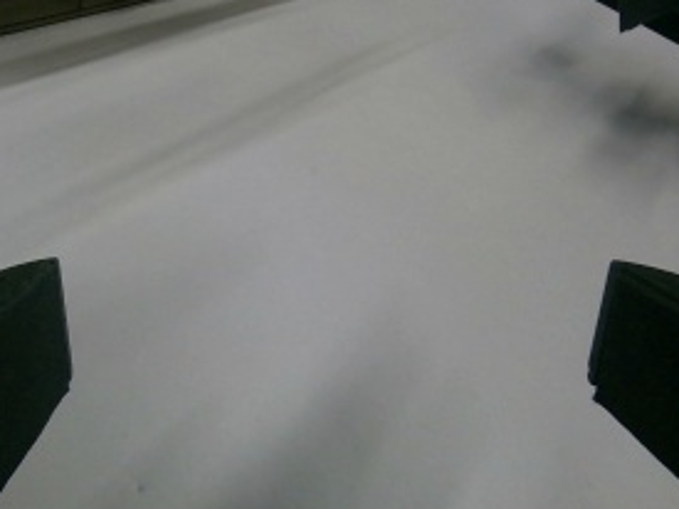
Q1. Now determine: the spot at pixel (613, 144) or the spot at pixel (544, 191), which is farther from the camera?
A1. spot at pixel (613, 144)

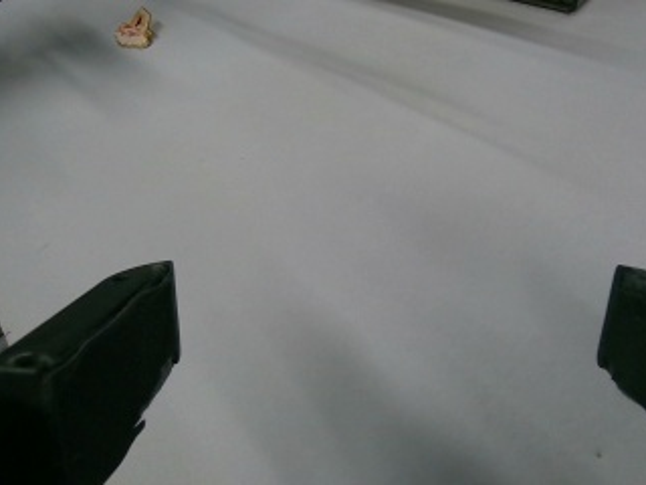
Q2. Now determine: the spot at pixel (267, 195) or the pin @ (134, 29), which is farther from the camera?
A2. pin @ (134, 29)

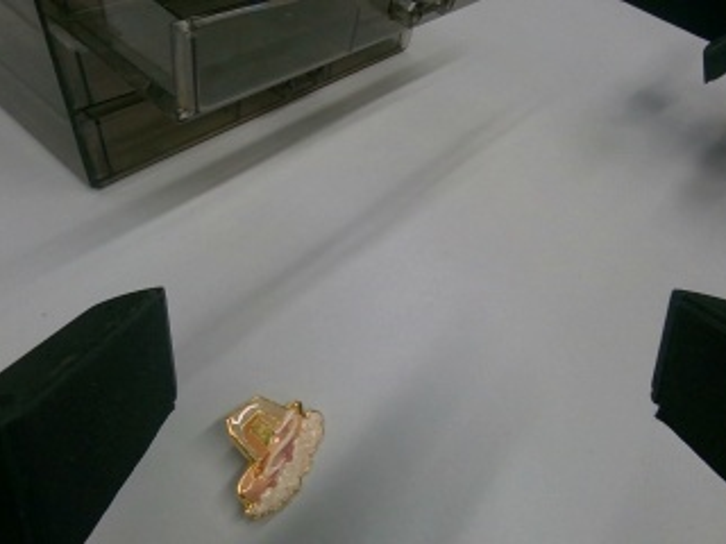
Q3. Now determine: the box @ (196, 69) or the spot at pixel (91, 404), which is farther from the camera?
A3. box @ (196, 69)

